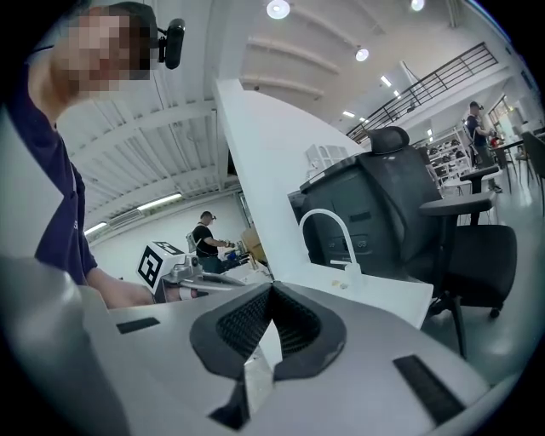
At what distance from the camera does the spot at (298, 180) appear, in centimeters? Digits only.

199

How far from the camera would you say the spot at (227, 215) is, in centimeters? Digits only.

385

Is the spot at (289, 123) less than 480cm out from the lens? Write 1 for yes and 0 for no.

1

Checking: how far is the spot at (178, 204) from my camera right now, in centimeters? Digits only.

345

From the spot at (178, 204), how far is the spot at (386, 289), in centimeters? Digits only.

462

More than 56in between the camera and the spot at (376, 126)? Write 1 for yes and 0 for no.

1

